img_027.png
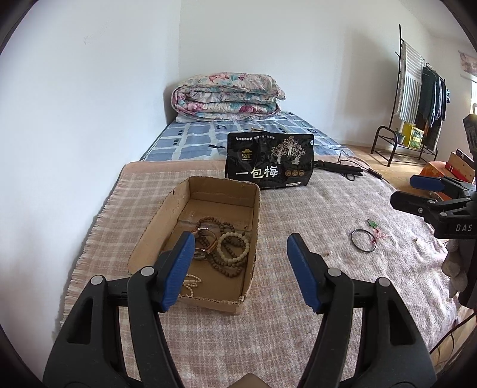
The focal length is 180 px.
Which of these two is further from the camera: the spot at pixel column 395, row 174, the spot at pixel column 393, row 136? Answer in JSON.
{"estimate": "spot at pixel column 393, row 136"}
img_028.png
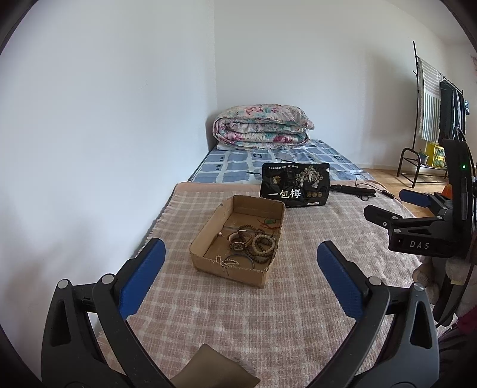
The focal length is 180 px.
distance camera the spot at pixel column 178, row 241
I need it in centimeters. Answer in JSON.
{"estimate_cm": 46}
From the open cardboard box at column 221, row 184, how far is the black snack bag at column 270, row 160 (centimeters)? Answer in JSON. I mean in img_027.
{"estimate_cm": 14}
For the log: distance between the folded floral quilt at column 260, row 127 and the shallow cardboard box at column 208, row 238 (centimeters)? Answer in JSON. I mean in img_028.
{"estimate_cm": 104}
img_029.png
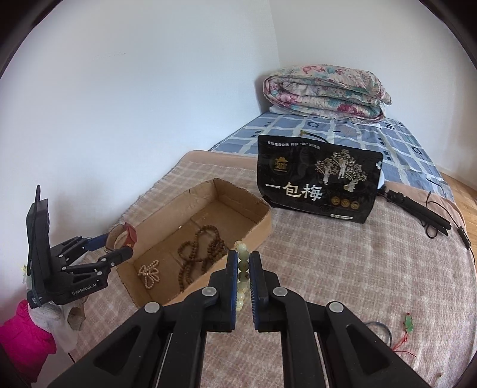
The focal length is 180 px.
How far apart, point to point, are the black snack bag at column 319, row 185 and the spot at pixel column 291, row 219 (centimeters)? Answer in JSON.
{"estimate_cm": 9}
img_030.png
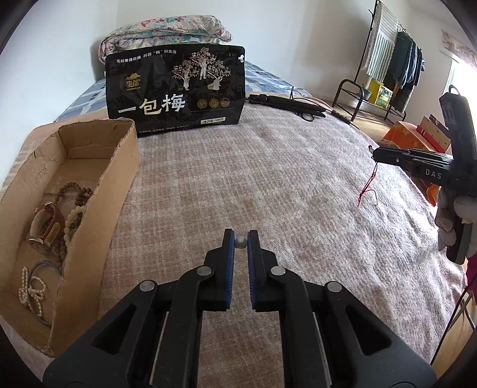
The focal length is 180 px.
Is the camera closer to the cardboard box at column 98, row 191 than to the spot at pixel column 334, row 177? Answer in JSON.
{"estimate": true}
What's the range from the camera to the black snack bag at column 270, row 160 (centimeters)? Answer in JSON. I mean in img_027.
{"estimate_cm": 46}
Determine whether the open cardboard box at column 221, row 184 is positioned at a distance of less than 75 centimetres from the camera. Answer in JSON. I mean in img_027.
{"estimate": true}
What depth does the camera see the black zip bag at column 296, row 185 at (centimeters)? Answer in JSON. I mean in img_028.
{"estimate_cm": 58}
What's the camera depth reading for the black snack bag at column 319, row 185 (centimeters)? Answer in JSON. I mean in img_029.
{"estimate_cm": 32}
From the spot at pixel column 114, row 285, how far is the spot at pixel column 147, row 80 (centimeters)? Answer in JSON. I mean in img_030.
{"estimate_cm": 28}
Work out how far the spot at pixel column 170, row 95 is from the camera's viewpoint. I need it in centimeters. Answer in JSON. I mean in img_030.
{"estimate_cm": 26}
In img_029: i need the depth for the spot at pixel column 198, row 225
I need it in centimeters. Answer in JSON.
{"estimate_cm": 37}
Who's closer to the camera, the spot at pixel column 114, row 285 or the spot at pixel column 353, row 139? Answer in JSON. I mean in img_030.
{"estimate": "spot at pixel column 114, row 285"}
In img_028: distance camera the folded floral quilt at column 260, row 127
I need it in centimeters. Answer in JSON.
{"estimate_cm": 128}
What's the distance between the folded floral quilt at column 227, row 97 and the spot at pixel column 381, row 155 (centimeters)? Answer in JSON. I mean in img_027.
{"estimate_cm": 178}
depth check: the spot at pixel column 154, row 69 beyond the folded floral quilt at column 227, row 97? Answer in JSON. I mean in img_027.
{"estimate": false}
